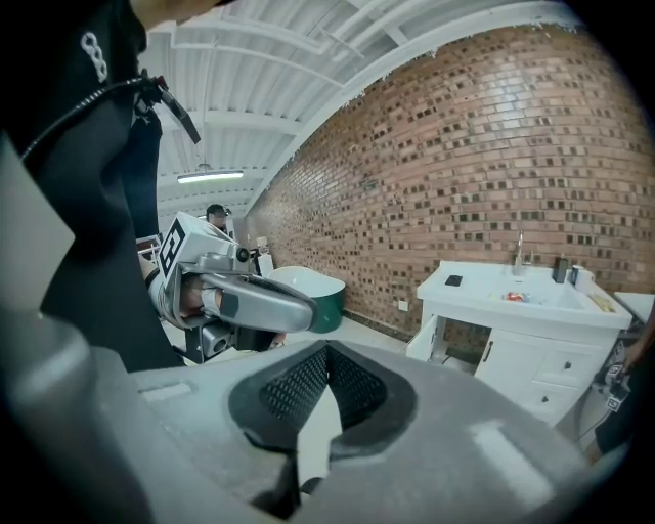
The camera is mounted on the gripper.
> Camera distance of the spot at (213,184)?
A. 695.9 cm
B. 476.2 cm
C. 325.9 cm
C. 325.9 cm
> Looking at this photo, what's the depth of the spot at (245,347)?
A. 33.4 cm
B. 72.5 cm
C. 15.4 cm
C. 15.4 cm
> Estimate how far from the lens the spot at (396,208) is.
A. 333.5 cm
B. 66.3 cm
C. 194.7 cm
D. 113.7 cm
D. 113.7 cm
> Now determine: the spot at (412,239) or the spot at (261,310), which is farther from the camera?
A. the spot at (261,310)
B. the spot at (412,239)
B. the spot at (412,239)
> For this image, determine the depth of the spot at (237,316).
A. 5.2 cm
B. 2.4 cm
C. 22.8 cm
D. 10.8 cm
D. 10.8 cm
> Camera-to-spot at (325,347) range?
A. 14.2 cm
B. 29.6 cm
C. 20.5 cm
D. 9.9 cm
D. 9.9 cm
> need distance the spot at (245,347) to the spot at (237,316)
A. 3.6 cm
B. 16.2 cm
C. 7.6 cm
C. 7.6 cm
